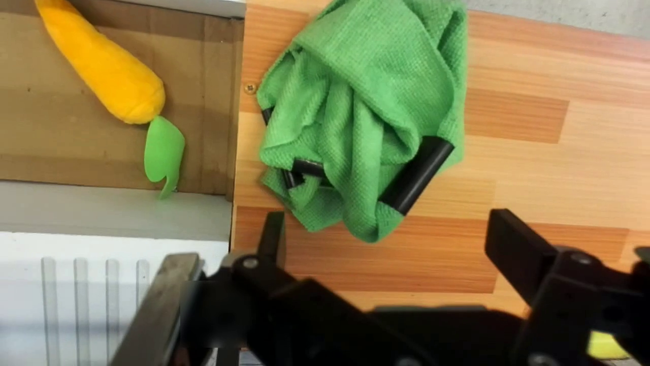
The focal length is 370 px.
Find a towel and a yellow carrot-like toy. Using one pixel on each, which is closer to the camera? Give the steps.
Towel: pixel (366, 76), depth: about 20.2 cm
Yellow carrot-like toy: pixel (115, 82), depth: about 26.6 cm
Depths: 20.2 < 26.6
Closer to the camera: towel
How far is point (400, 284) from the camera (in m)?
0.279
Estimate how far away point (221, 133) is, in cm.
32.6
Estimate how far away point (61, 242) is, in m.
0.235
